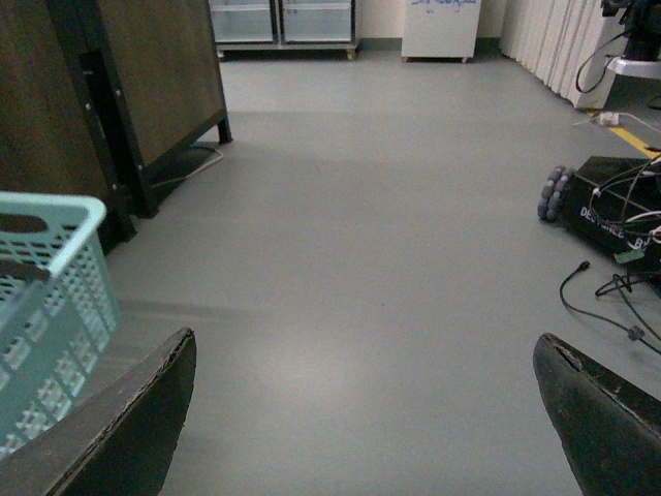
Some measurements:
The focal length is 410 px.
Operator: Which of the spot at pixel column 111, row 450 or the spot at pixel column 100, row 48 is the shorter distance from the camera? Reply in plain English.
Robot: The spot at pixel column 111, row 450, by the look of it.
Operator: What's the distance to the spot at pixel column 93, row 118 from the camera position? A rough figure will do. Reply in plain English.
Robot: Estimated at 39 inches.
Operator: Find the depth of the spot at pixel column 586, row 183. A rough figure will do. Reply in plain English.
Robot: I'd say 40 inches.
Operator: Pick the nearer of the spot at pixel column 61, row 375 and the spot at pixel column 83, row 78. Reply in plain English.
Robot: The spot at pixel column 61, row 375 is nearer.
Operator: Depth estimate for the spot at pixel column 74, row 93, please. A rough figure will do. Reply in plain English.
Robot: I'd estimate 37 inches.
